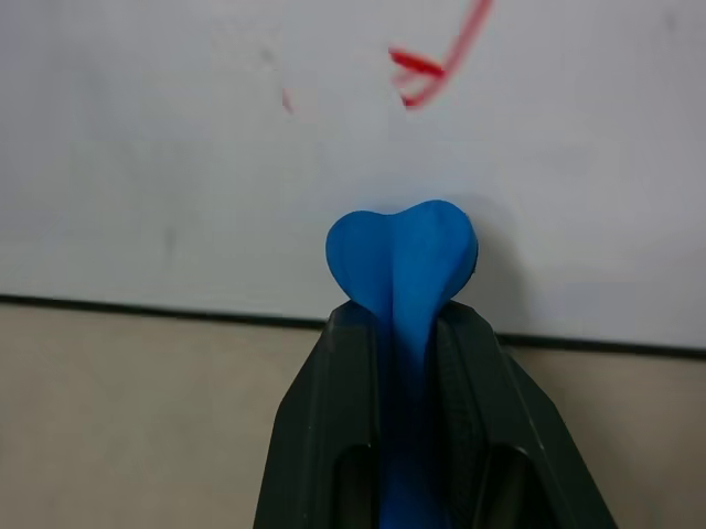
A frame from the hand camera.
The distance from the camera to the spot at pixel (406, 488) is 3 inches.
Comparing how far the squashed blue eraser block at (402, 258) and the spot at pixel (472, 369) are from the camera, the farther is the squashed blue eraser block at (402, 258).
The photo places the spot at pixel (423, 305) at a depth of 3 inches.
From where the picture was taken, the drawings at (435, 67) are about 4 inches away.
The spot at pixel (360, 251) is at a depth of 4 inches.
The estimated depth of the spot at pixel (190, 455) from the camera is 5 inches.
